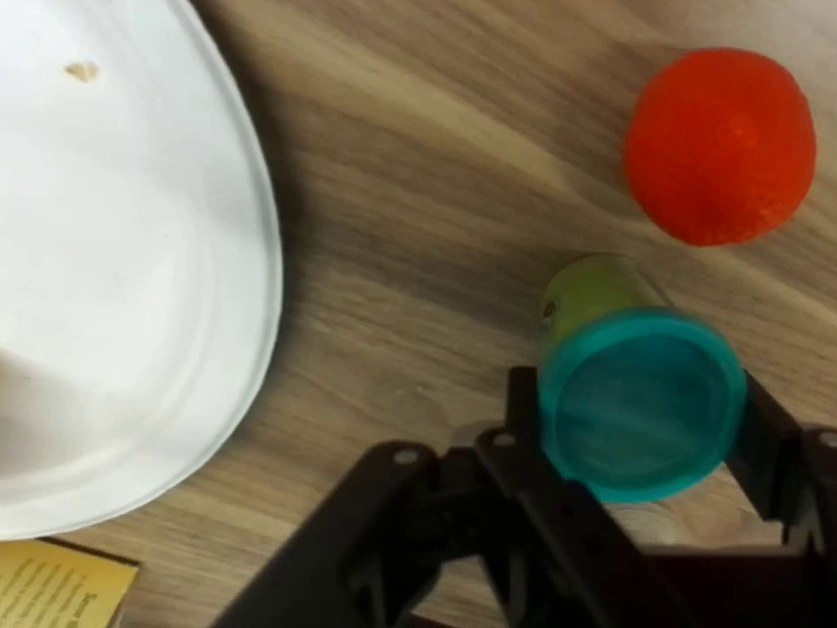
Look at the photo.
> Quick check: is the red ball too wide for fingers that open to 3 centimetres? Write 1 for yes and 0 for no.
1
> To place the white plate at pixel (109, 262) at the red ball, which direction across the image would it travel, left or right?
Right.
> In the image, is the red ball down or up with respect to the white plate at pixel (109, 262)?
Up.
